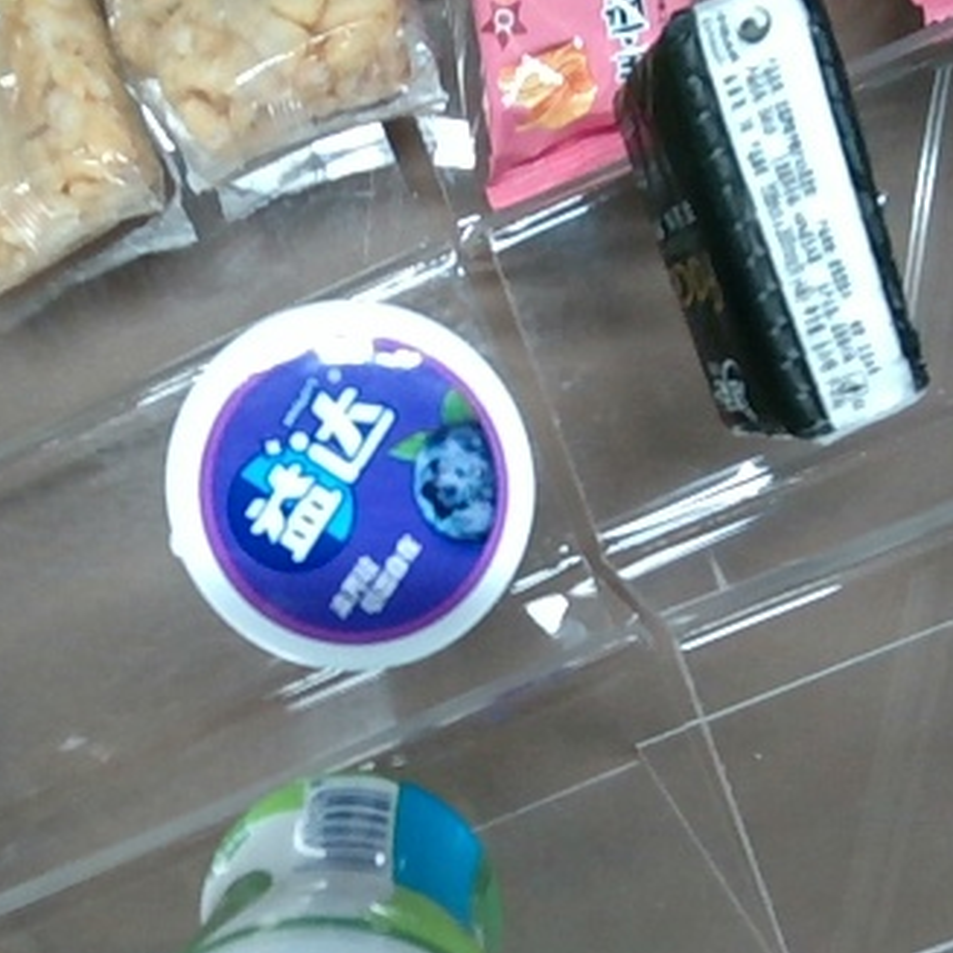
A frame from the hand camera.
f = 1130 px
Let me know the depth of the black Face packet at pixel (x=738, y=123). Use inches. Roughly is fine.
~7 inches
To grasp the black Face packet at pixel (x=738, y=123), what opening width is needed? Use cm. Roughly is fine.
~4 centimetres
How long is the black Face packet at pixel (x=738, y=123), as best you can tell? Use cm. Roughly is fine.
~7 centimetres
